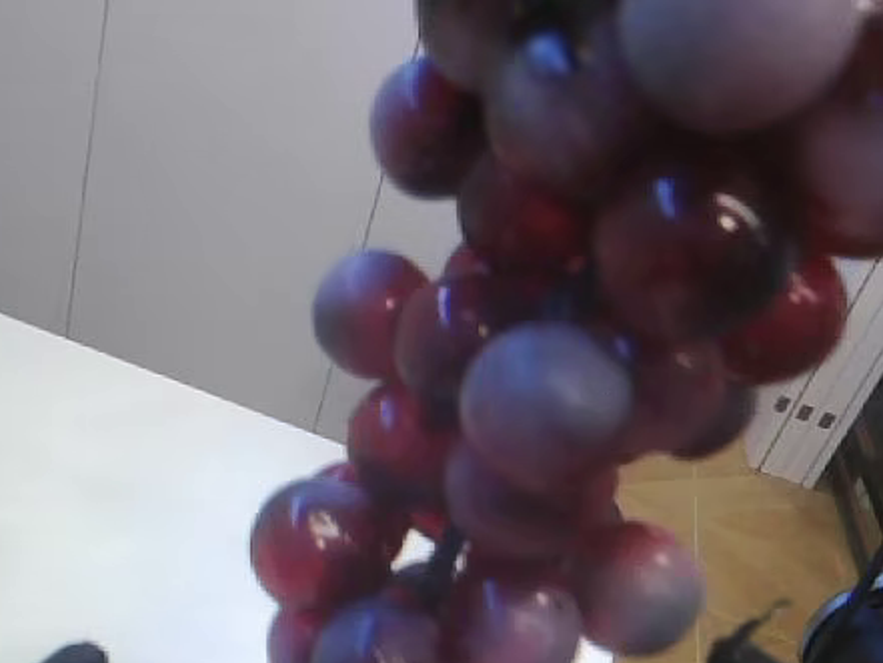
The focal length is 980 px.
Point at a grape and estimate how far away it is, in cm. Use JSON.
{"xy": [367, 289], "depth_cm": 12.6}
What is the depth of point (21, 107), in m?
1.406
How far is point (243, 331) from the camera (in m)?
1.500
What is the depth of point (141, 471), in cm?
66.9
